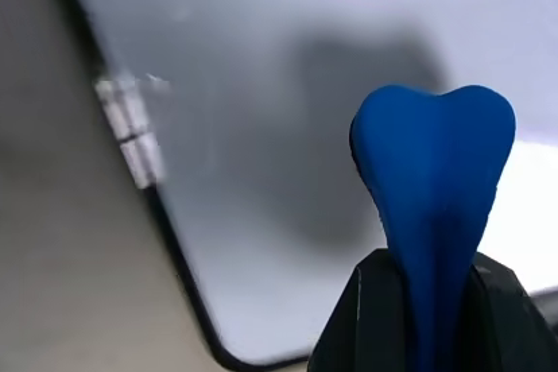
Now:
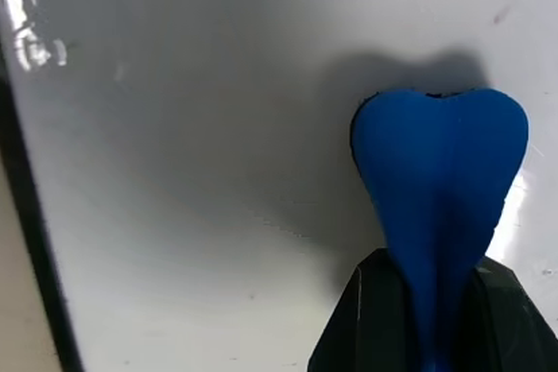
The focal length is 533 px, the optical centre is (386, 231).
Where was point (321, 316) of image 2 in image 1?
hidden
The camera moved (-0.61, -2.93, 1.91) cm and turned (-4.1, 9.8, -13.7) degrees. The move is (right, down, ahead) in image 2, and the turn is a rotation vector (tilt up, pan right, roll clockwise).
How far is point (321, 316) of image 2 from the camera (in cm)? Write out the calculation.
Match in image 1: hidden, so can't triangulate
Estimated depth ~ 15.5 cm
